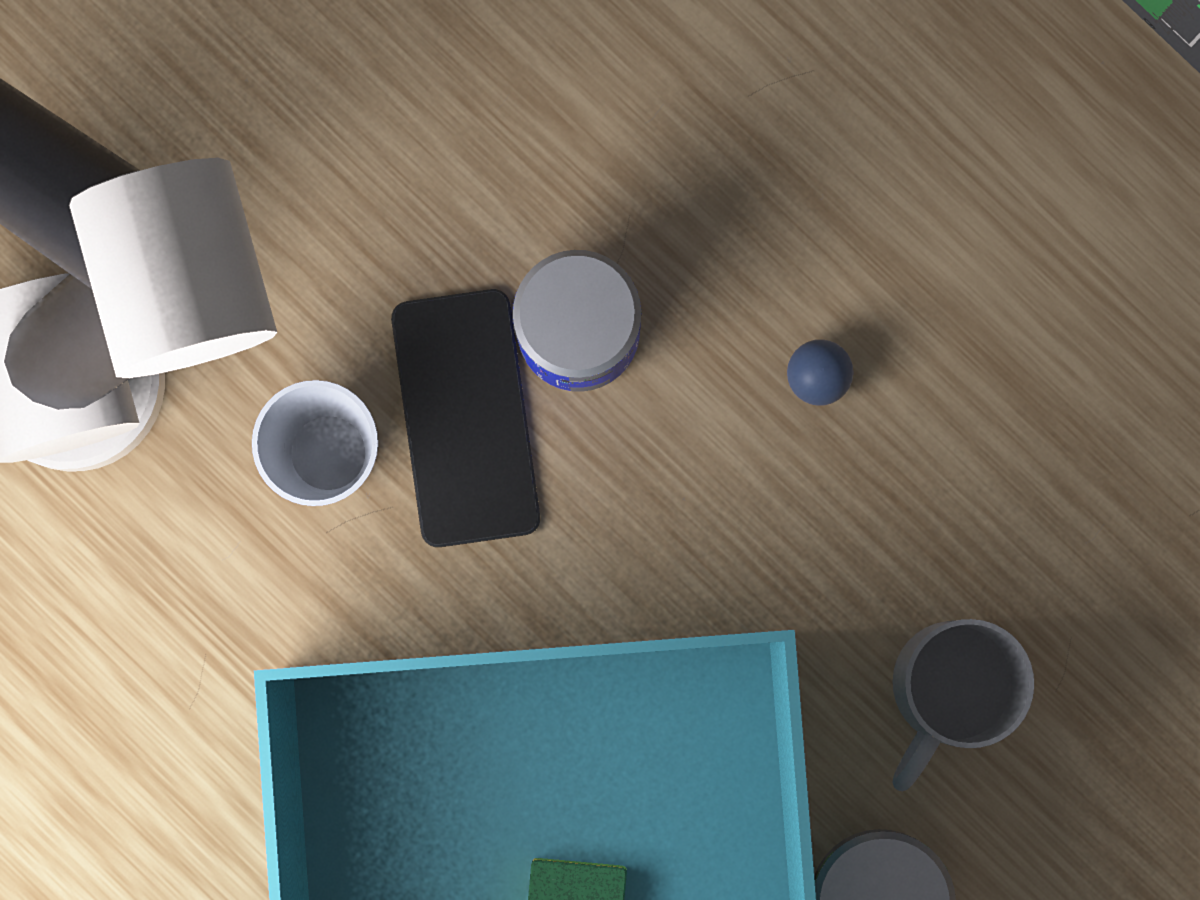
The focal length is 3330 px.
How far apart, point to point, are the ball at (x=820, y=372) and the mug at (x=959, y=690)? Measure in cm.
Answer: around 21cm
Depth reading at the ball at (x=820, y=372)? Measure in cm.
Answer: around 198cm
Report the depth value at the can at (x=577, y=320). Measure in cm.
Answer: around 191cm
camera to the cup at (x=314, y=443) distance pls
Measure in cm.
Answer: around 202cm
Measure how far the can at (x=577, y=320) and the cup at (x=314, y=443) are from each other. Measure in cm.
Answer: around 20cm
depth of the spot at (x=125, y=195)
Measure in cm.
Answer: around 165cm
